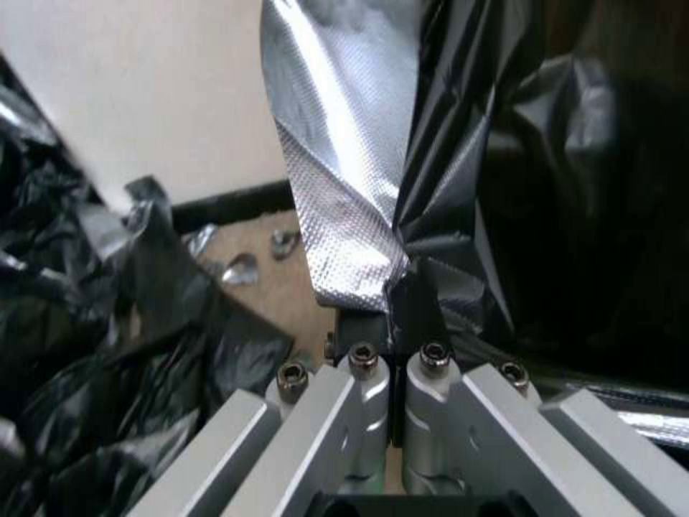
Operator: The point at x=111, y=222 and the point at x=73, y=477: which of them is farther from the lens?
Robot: The point at x=111, y=222.
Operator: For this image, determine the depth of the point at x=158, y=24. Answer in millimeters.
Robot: 441 millimeters.
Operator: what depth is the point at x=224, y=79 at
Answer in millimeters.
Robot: 489 millimeters.
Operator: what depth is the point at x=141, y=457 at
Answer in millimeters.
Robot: 349 millimeters.
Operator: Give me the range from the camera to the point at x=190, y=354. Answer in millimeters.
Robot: 450 millimeters.
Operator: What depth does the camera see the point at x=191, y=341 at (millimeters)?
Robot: 461 millimeters.
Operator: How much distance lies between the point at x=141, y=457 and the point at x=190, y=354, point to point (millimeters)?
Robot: 116 millimeters.
